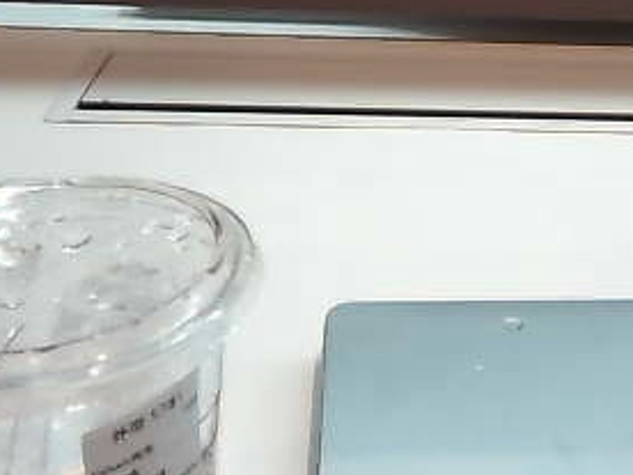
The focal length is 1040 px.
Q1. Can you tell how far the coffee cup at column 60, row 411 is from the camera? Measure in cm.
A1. 24.0

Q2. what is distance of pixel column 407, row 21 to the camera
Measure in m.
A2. 0.723

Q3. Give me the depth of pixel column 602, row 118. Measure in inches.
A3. 24.0

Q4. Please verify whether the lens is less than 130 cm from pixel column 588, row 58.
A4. Yes

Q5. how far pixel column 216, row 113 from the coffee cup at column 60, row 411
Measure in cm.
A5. 39.2

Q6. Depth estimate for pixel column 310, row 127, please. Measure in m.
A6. 0.600

